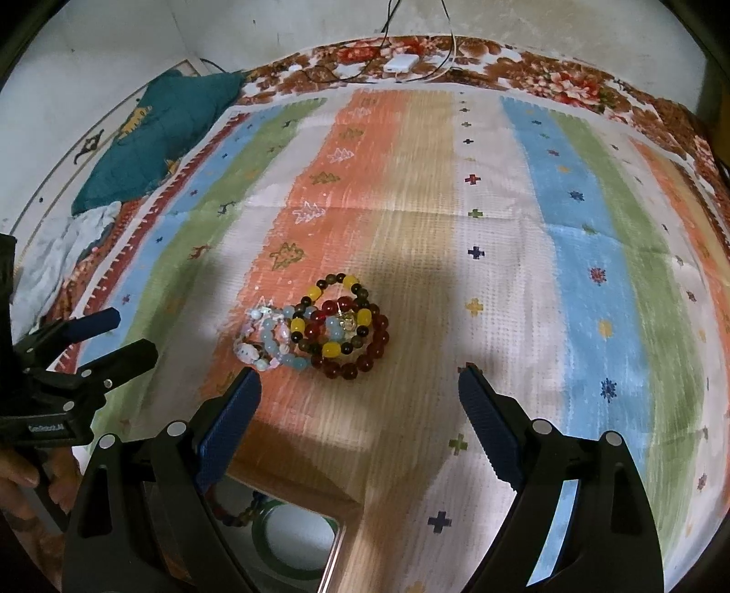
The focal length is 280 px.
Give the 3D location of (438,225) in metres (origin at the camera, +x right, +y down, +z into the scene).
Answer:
(0.077, -0.077, 0.278)

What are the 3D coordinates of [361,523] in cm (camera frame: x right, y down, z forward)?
(-0.2, 16.1, 15.3)

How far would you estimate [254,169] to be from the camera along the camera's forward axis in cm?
40.6

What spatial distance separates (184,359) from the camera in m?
0.245

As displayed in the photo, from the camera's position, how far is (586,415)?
0.516ft

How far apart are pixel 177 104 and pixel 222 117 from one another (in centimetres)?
19.5

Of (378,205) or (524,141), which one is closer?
(378,205)

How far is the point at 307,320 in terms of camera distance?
9.26 inches

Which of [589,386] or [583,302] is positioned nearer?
[589,386]

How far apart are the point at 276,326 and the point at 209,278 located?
0.404ft

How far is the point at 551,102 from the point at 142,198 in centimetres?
98.1

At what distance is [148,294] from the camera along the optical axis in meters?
0.307

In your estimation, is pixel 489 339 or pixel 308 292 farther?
pixel 308 292

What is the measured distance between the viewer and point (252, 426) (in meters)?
0.204

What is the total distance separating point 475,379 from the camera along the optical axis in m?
0.098

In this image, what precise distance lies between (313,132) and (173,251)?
31.4cm

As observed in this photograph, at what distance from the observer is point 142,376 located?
0.777ft
